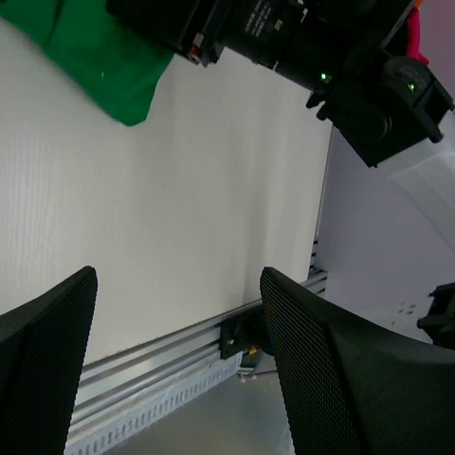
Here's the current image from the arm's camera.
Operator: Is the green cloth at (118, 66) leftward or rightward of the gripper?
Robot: Left for the green cloth.
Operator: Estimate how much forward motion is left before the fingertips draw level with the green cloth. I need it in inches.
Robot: Roughly 10.3 inches ahead of the tips.
